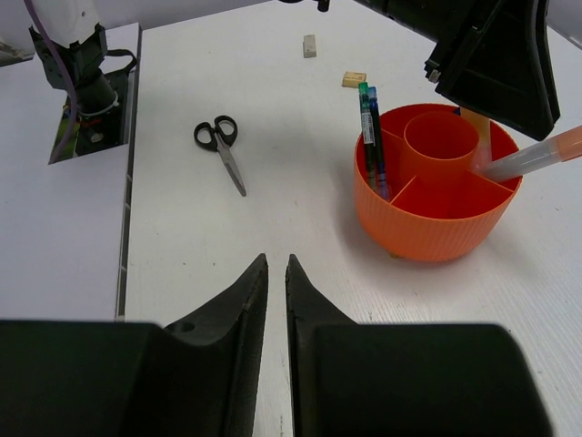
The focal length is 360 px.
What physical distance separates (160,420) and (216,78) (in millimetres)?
639

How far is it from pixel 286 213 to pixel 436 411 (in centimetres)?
39.9

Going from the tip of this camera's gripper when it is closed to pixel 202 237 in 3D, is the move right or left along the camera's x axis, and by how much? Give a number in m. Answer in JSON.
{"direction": "left", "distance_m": 0.099}

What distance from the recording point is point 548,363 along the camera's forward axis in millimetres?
301

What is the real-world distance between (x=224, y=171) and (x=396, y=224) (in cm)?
25.7

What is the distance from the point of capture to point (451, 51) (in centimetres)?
25.7

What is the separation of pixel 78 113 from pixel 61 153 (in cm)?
7.1

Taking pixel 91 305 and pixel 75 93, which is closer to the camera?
pixel 91 305

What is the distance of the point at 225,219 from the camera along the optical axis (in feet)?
1.42

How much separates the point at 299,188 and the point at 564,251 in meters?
0.29

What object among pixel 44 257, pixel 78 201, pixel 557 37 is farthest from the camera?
pixel 557 37

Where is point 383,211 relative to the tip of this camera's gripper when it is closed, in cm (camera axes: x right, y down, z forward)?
(8.8, -2.7, 16.7)

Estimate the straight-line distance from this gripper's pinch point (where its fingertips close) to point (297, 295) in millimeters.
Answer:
49

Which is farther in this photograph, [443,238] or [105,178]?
[105,178]

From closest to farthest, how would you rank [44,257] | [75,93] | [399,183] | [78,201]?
[399,183], [44,257], [78,201], [75,93]

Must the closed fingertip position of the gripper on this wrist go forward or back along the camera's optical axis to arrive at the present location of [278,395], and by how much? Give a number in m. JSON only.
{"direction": "forward", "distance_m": 0.163}

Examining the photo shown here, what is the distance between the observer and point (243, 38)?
67.9cm

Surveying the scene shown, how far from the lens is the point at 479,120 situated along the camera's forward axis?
12.33 inches

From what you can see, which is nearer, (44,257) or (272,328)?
(272,328)

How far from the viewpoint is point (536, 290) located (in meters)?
0.34

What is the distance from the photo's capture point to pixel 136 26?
2.473ft

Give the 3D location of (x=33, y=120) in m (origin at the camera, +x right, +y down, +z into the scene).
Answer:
(-0.444, -0.177, 0.605)

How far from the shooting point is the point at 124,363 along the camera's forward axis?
0.111ft

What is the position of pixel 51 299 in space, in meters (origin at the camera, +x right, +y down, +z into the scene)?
(-0.269, 0.085, 0.396)

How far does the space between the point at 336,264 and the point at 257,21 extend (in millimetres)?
573

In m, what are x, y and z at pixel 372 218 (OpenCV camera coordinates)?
(0.076, -0.006, 0.336)

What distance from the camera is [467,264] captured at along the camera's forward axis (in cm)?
36.2
